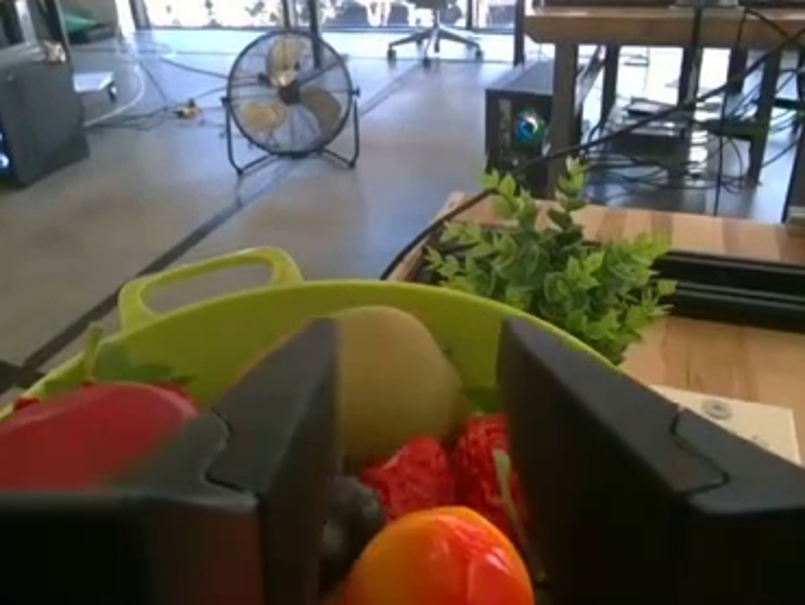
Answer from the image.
Input: Does the distance from the fingertips to the orange-yellow fruit at (440, 564), in a straight line, come to more than 20 mm? (yes/no)
Output: Yes
Input: If the gripper's fingertips can go 20 mm, is the strawberry at (412, 479) too far away to reach in a straight line? (yes/no)
Output: Yes
